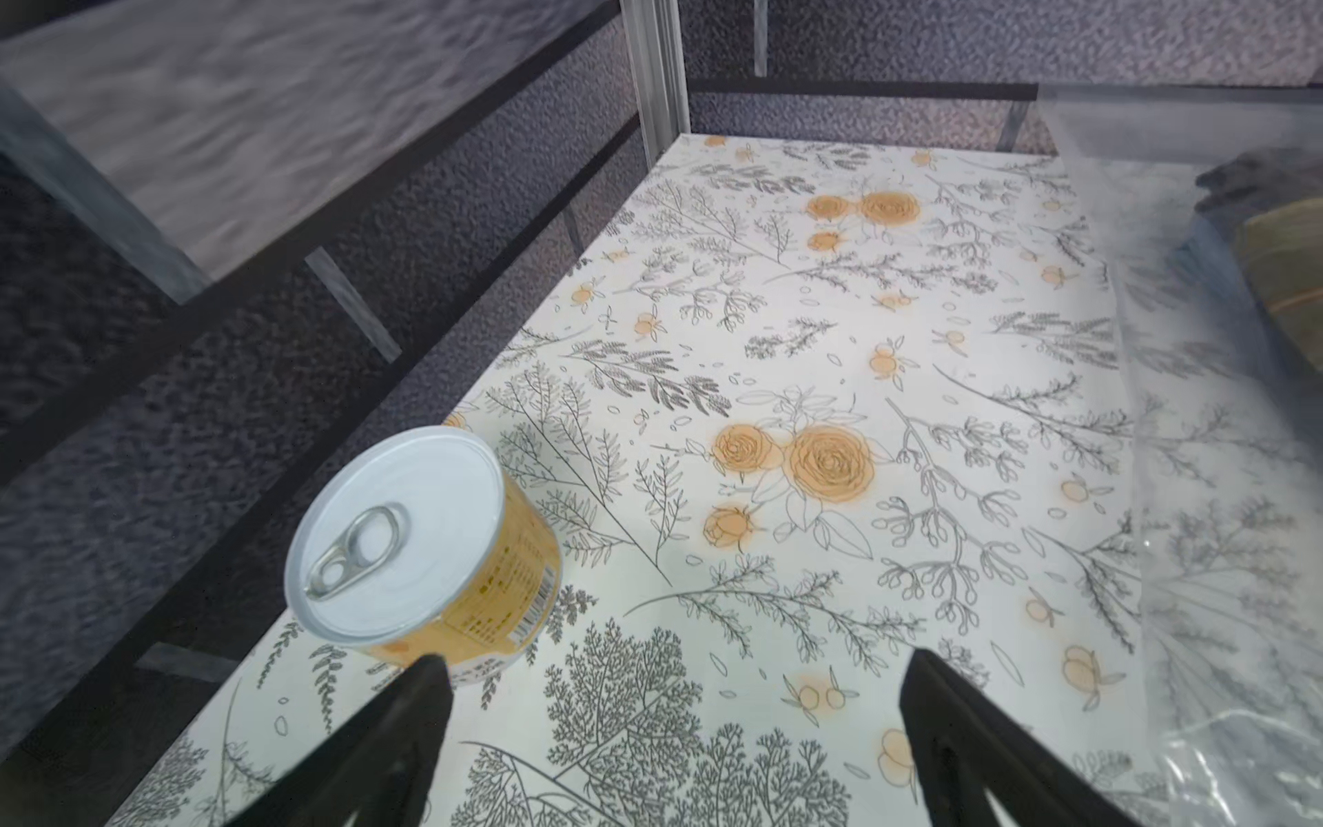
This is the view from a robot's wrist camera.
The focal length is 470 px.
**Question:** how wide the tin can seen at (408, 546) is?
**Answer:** 9.4 cm wide.

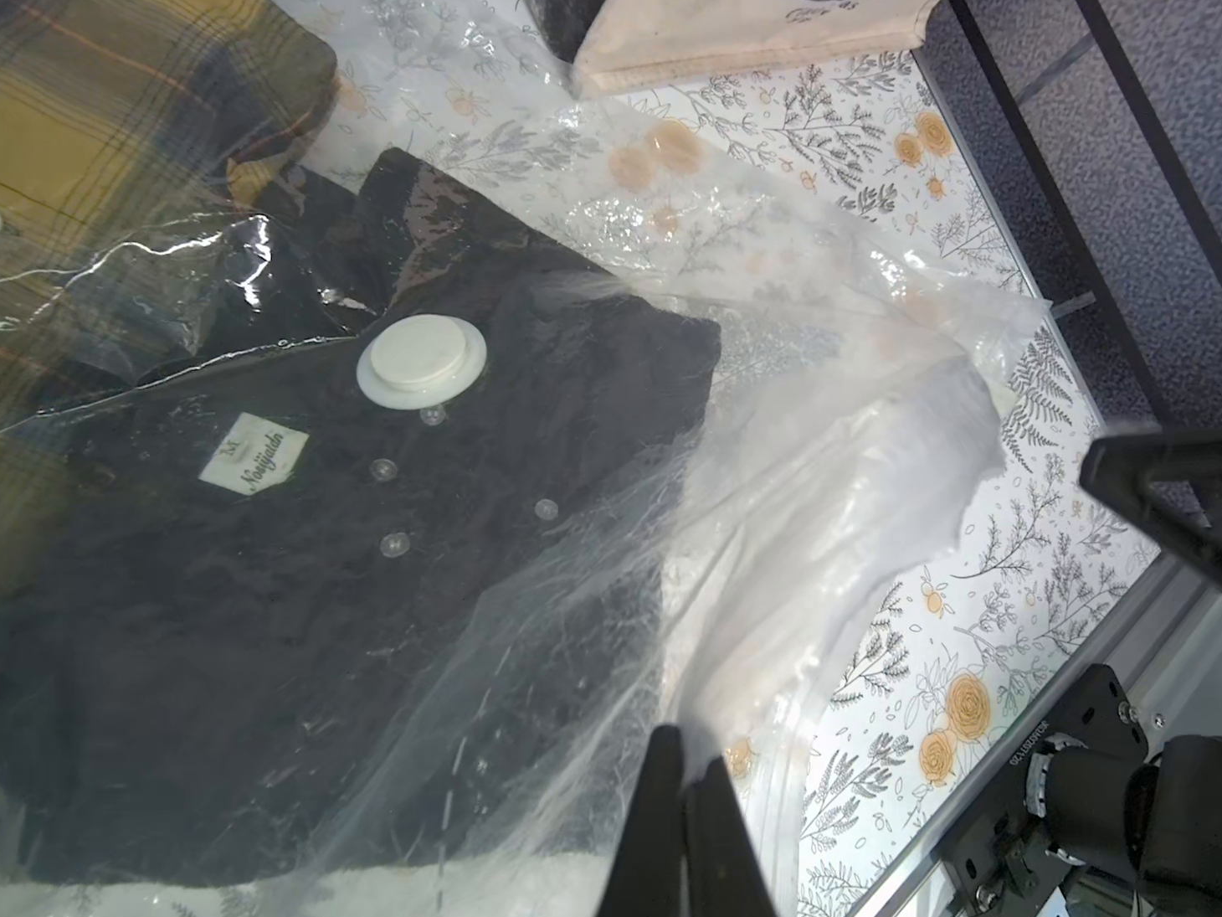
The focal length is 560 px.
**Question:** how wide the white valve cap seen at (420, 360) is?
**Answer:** 5.9 cm wide.

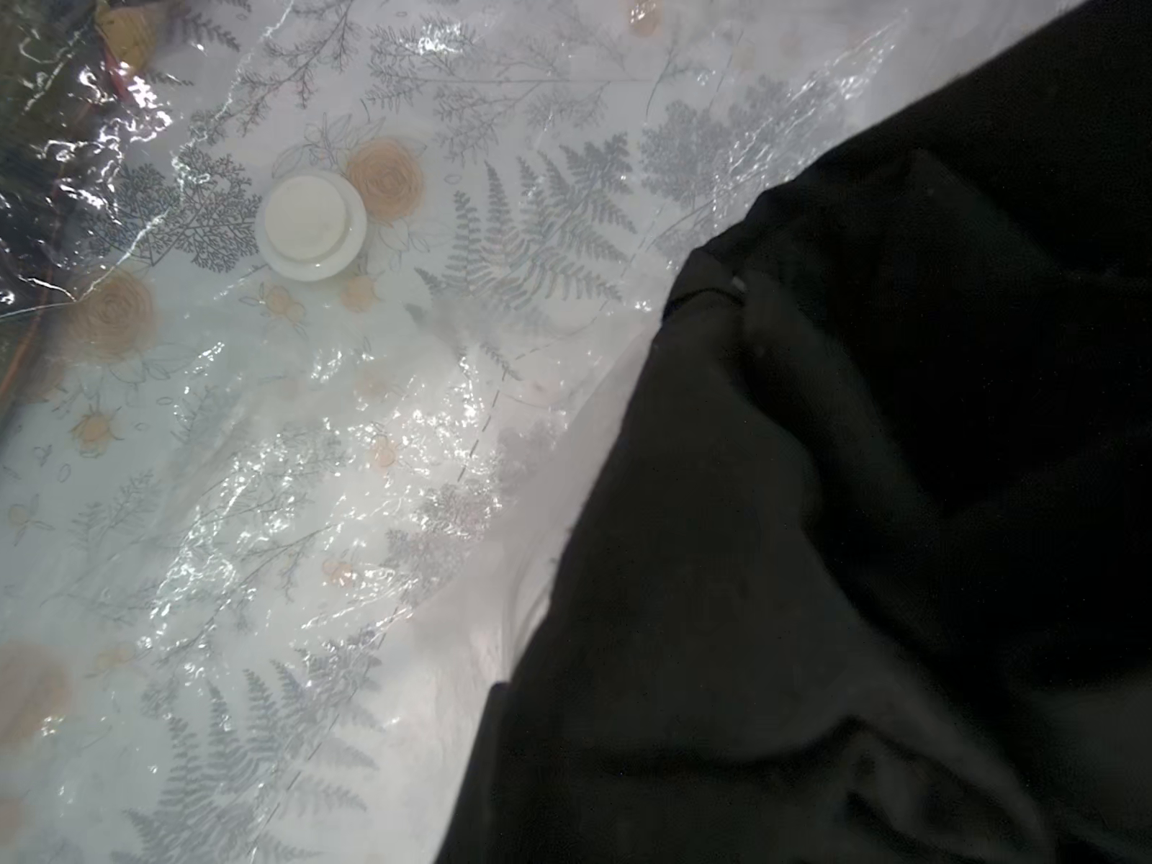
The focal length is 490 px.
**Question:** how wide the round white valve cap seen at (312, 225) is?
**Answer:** 5.6 cm wide.

